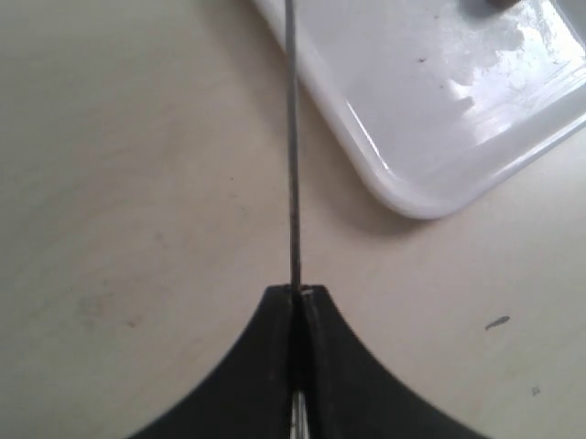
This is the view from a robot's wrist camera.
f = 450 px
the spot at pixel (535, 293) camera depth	211 millimetres
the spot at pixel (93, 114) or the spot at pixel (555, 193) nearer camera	the spot at pixel (93, 114)
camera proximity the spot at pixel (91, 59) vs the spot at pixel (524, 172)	the spot at pixel (91, 59)
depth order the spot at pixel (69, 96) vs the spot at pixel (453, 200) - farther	the spot at pixel (453, 200)
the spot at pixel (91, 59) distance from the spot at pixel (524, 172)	205 millimetres
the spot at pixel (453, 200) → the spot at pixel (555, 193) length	69 millimetres
